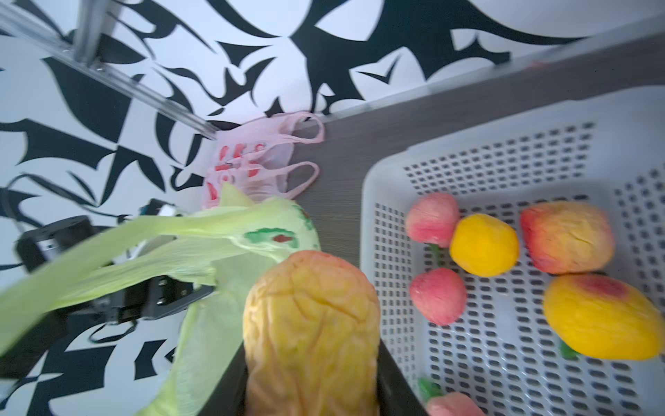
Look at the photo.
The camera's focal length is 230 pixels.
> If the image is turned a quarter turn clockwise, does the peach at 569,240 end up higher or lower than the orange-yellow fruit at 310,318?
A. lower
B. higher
A
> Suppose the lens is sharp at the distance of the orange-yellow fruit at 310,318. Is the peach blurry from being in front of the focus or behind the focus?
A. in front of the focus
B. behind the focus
B
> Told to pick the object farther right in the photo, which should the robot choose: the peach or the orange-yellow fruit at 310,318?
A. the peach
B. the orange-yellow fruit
A
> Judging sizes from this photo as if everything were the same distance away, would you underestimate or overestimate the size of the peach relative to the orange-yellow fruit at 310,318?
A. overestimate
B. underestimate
B
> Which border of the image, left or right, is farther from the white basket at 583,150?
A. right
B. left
B
